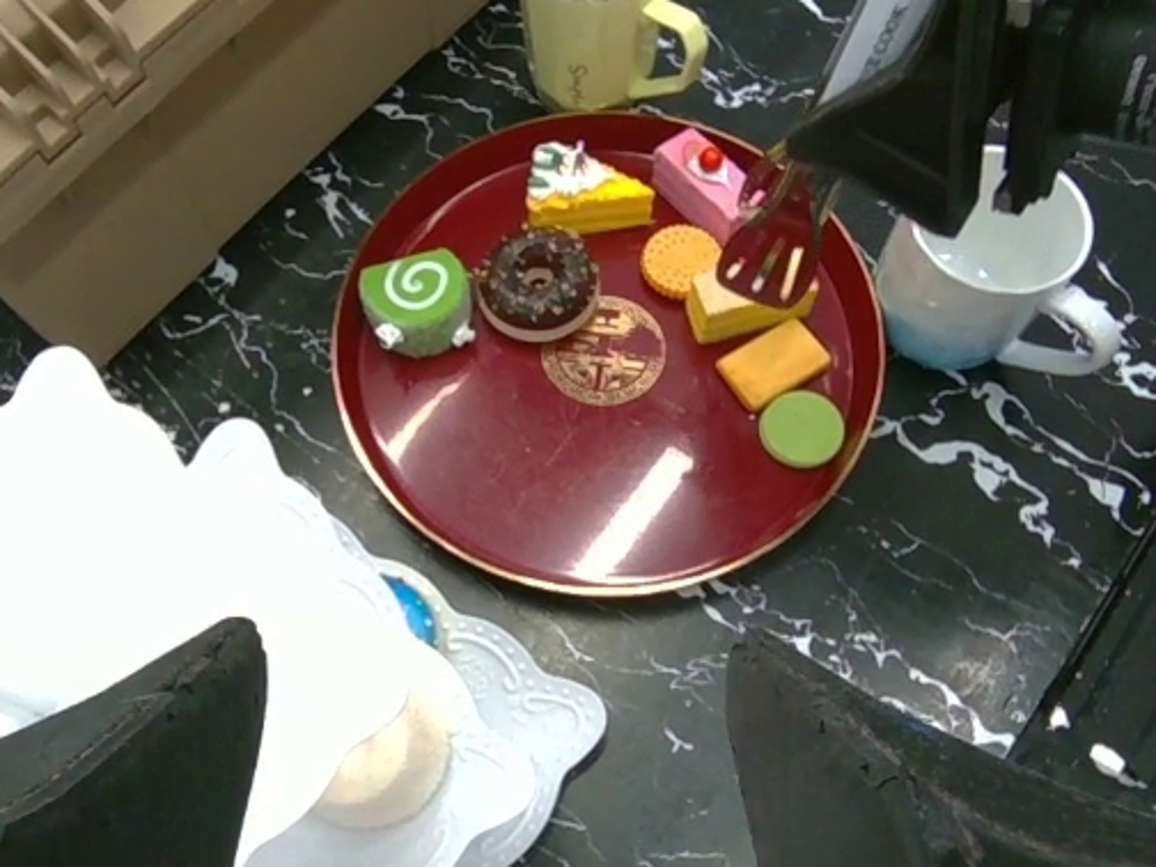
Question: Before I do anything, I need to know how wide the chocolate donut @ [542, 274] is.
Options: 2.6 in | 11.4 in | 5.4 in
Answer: 2.6 in

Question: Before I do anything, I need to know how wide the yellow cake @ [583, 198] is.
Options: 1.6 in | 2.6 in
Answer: 1.6 in

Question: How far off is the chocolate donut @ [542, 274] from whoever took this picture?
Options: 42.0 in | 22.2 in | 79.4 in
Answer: 22.2 in

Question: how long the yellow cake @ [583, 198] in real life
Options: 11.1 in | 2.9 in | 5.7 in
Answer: 2.9 in

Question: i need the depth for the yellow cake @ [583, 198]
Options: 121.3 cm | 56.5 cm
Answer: 56.5 cm

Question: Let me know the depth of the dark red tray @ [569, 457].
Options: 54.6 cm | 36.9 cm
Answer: 54.6 cm

